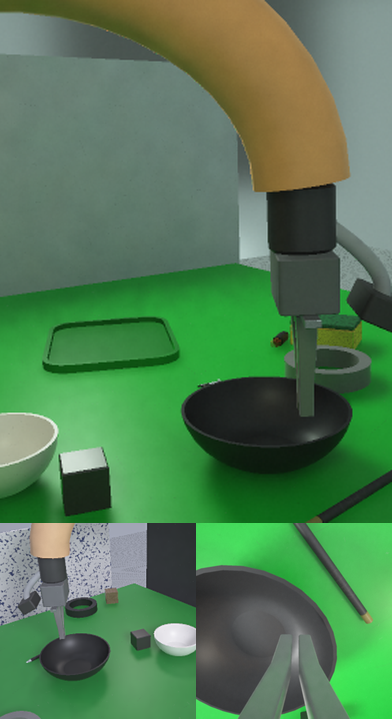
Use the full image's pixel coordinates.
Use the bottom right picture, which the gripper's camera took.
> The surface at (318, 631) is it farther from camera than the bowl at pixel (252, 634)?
no
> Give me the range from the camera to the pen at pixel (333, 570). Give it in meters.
0.12 m
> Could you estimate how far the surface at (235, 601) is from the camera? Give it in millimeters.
138 mm
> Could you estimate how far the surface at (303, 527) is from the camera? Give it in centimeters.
11 cm
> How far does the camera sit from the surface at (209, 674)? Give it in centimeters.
15 cm
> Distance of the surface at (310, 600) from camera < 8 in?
yes
